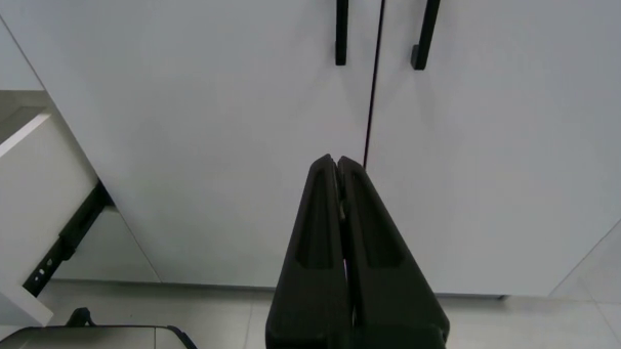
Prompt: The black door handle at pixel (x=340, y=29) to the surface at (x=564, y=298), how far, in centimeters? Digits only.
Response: 74.8

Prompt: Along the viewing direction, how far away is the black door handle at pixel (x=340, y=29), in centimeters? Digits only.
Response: 29.0

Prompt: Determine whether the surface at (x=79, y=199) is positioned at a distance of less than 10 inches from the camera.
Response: No

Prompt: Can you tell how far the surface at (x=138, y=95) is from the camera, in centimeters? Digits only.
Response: 37.9

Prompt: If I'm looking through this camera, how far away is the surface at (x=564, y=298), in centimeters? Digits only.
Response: 68.8

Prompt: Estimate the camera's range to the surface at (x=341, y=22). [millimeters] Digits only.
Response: 286

